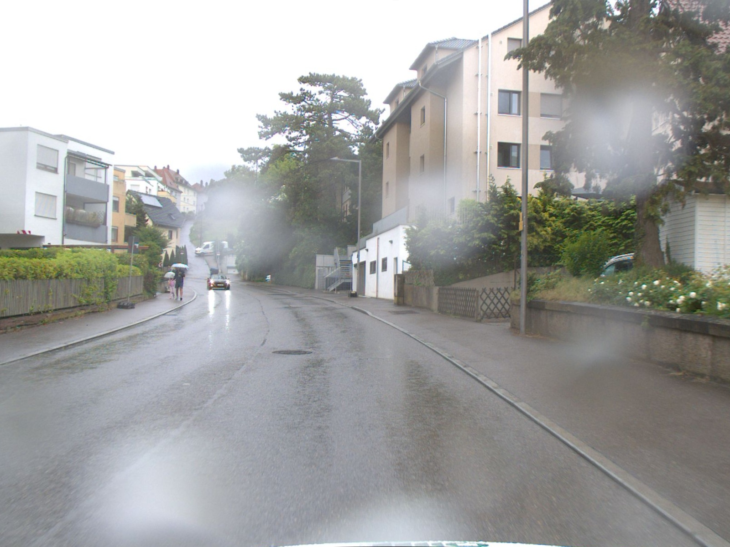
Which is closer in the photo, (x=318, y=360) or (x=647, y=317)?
(x=647, y=317)

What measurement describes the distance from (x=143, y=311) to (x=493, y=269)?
44.6 ft

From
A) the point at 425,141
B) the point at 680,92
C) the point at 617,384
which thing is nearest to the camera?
the point at 617,384

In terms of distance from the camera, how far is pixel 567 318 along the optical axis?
15008 millimetres

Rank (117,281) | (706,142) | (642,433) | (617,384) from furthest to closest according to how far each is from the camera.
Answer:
(117,281), (706,142), (617,384), (642,433)

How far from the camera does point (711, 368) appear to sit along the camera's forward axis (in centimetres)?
945

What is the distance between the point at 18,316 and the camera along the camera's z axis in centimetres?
1757

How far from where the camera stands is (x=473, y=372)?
37.7ft

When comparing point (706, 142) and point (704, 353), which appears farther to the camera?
point (706, 142)

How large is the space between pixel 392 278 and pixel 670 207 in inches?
1006

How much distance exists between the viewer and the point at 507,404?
880 centimetres

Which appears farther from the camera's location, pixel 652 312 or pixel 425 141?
pixel 425 141

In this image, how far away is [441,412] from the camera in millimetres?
8382

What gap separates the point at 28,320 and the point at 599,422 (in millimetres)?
15267

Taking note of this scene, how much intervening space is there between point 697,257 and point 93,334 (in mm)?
13847

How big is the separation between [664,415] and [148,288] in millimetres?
33990

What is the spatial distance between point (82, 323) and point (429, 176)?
1017 inches

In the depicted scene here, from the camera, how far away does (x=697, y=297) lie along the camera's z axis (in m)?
10.4

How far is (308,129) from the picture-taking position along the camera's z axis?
212 feet

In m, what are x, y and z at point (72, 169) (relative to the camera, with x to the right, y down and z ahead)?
(-20.17, -6.81, 51.58)

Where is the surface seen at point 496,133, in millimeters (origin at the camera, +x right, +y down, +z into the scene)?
(7271, -7362, 40338)

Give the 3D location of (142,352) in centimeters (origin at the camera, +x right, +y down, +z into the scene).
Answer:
(-432, 145, 1447)

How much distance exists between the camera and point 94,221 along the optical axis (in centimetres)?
5045
